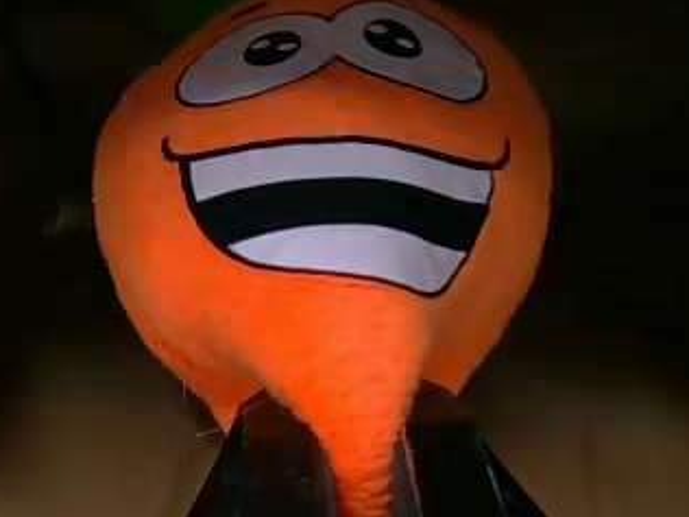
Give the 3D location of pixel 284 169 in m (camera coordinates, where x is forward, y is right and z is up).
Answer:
(0.093, -0.007, 0.010)

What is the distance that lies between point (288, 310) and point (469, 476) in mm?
24

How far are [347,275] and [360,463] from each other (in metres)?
0.019

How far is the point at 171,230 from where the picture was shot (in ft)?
0.315

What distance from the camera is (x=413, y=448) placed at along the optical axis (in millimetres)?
78

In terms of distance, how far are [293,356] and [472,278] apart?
24mm

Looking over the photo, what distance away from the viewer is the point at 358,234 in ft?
0.293

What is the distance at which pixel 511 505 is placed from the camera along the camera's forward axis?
7.1 cm

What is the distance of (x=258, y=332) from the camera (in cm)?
8.6

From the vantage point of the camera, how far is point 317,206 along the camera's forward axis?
91 mm

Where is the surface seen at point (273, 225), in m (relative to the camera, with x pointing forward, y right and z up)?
(0.090, -0.008, 0.003)

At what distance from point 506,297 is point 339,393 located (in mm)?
31

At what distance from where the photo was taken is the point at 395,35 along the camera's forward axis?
11.3cm

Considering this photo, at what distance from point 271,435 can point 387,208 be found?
0.027m

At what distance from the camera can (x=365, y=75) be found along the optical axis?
0.340 feet

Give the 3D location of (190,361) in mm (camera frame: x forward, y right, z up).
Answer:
(97, -18, -12)

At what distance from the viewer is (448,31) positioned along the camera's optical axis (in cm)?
11.8

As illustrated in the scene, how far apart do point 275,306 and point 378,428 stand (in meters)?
0.016
